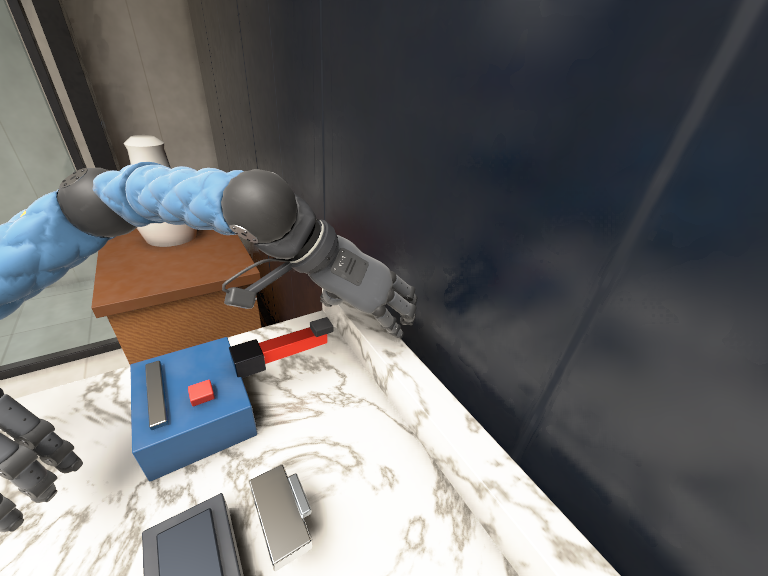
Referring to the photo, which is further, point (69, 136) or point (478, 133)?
point (69, 136)

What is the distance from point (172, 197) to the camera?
362 mm

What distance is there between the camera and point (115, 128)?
171.1cm

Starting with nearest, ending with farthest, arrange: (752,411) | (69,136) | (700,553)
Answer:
(752,411) < (700,553) < (69,136)

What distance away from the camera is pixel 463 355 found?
477mm

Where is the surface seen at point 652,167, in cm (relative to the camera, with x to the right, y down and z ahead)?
(19.4, -8.7, 24.3)

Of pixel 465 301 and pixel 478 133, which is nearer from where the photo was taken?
pixel 478 133

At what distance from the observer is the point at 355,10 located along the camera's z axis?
0.500 metres

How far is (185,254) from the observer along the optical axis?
1271 mm

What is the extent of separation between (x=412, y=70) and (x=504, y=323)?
0.337m

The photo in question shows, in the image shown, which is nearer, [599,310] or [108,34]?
[599,310]

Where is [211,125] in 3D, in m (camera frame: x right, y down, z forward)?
(-0.961, -0.905, 1.875)

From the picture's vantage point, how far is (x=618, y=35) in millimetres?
242

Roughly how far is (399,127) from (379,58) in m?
0.103

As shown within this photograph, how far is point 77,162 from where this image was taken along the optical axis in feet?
3.820

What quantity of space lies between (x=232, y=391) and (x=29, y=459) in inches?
7.13

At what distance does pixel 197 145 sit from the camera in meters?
1.932

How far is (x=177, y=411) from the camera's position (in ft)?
1.280

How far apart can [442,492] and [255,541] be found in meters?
0.207

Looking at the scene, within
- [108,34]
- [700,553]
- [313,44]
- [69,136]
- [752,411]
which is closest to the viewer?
[752,411]

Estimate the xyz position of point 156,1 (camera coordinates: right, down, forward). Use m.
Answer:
(-1.058, -1.332, 1.565)

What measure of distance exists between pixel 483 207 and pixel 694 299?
20.5 cm

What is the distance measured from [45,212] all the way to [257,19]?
741 millimetres
